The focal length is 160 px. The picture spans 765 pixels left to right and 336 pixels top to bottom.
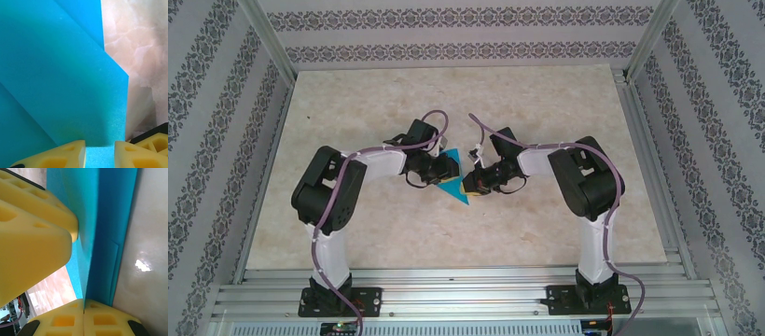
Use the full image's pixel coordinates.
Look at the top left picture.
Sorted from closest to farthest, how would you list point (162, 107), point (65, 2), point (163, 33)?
point (65, 2) → point (163, 33) → point (162, 107)

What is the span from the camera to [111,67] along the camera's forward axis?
0.084 m

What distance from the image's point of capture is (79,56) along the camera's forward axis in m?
0.075

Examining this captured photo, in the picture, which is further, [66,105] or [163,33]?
[163,33]

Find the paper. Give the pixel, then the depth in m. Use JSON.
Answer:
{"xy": [39, 70], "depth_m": 0.070}

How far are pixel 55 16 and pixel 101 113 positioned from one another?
5.2cm

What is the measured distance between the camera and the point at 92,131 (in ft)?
0.287

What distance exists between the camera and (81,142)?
86 millimetres

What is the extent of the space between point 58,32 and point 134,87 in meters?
0.075

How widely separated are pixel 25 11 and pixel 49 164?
0.064 meters

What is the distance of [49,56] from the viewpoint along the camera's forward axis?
0.070 m

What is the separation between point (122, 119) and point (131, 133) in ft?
0.156

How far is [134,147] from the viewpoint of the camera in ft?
0.254

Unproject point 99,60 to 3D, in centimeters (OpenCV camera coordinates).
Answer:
(0.7, -1.1, 8.0)

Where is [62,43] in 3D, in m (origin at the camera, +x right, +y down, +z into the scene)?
(-0.009, -0.017, 0.071)

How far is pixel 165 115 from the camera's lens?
16.4 cm

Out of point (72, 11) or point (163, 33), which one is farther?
point (163, 33)

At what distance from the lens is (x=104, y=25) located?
9.2 centimetres
